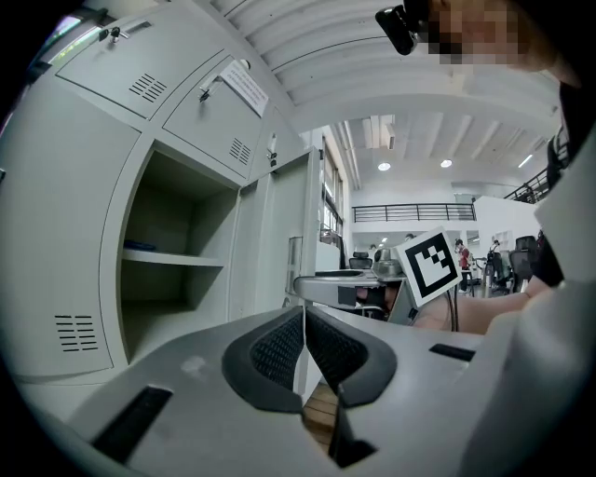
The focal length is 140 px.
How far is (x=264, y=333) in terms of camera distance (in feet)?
0.205

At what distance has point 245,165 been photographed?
375mm

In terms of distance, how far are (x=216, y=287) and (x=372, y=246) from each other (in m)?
6.538

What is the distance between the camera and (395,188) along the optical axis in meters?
5.461

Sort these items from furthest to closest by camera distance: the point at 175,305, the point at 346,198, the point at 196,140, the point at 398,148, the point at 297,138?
the point at 346,198 > the point at 398,148 > the point at 297,138 > the point at 175,305 > the point at 196,140

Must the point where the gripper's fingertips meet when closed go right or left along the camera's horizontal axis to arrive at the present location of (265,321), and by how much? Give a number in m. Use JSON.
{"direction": "left", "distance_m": 0.028}

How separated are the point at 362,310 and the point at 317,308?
0.074 metres

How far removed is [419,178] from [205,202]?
7332 millimetres

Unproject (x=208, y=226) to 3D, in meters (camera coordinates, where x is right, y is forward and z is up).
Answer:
(-0.332, 0.456, 0.041)

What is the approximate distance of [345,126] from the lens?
11.472 ft

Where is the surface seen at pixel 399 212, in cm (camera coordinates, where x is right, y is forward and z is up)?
(434.6, 541.1, 111.5)

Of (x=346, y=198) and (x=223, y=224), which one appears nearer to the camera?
(x=223, y=224)

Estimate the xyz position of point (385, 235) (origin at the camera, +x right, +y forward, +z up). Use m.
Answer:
(3.735, 5.655, 0.129)

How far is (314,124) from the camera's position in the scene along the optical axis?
1330mm

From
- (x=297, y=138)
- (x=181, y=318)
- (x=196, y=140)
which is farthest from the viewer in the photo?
(x=297, y=138)

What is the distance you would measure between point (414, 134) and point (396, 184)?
2573 millimetres

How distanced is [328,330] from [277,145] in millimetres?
628

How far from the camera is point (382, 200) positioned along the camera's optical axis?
18.736 feet

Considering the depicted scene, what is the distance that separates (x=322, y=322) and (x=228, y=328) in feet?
0.186

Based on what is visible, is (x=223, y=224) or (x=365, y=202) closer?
(x=223, y=224)

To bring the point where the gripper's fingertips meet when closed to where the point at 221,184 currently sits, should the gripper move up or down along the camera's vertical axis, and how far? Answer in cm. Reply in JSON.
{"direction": "up", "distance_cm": 20.8}

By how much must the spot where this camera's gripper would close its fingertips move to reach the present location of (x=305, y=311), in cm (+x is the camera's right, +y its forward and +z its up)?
(-0.4, -0.9, -0.3)

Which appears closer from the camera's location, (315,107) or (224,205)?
(224,205)

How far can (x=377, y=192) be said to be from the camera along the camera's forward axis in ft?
19.139

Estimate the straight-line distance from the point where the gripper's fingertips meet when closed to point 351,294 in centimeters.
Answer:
5.6

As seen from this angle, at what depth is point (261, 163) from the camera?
43.4cm

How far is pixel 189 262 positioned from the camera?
251 mm
